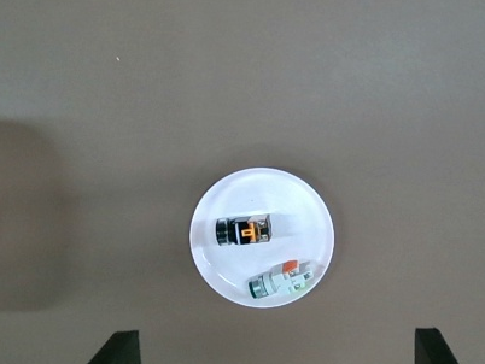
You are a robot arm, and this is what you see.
Sideways, where's the plate seen at column 252, row 191 compared to the fingertips? Tell me briefly.

It's 5.6 centimeters to the left.

Going 91 centimeters along the direction the fingers point: short of the plate seen at column 252, row 191 still? (yes/no)

No.

